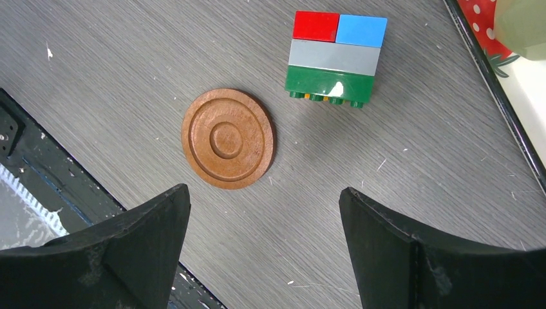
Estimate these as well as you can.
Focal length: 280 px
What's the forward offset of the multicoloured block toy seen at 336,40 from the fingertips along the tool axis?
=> About 109 mm.
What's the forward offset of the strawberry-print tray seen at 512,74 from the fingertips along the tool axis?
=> About 108 mm.
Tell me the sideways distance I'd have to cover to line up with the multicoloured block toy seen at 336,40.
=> Right: 51 mm.
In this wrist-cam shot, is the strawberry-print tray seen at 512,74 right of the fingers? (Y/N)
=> Y.
